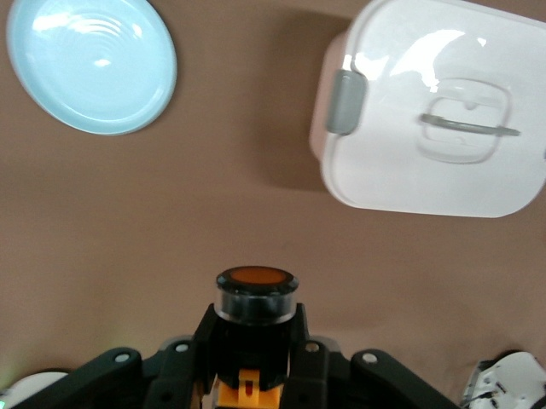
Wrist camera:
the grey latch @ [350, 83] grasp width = 3.4 centimeters
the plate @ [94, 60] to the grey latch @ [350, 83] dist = 32.1 centimeters
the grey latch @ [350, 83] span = 6.3 centimeters
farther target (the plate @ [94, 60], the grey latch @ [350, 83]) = the plate
